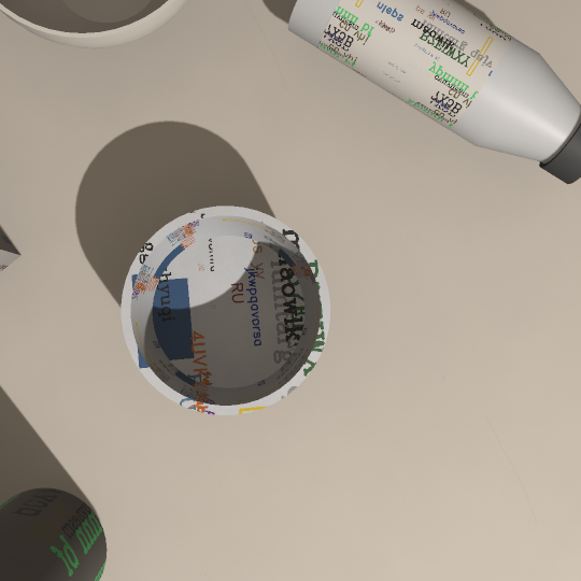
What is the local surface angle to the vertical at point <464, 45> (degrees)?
~90 degrees
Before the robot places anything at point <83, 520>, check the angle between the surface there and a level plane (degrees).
~90 degrees
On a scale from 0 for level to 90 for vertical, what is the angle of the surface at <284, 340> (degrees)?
~0 degrees
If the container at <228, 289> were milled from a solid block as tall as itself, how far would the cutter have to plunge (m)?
~0.04 m
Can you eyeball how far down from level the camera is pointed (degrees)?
~86 degrees
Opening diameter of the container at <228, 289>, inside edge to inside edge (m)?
~0.07 m
